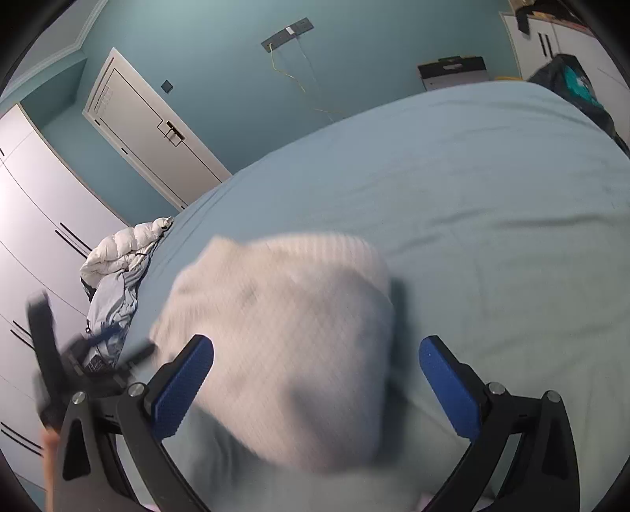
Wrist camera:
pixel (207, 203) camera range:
0.613m
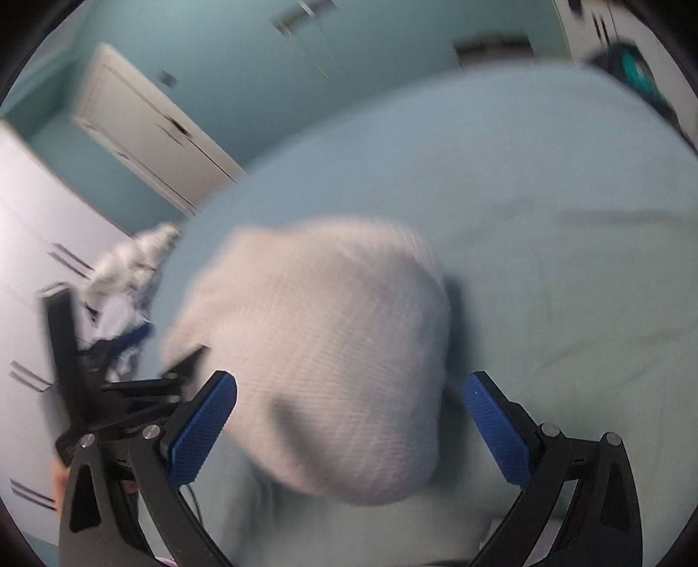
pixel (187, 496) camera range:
0.192m
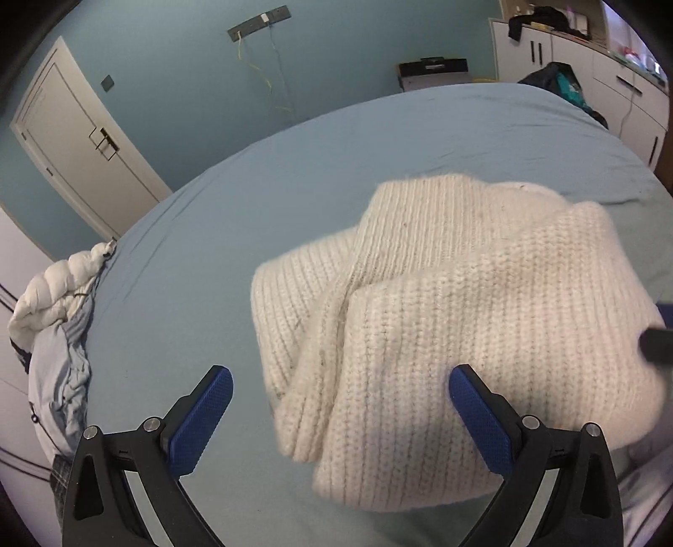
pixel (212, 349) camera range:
0.317m
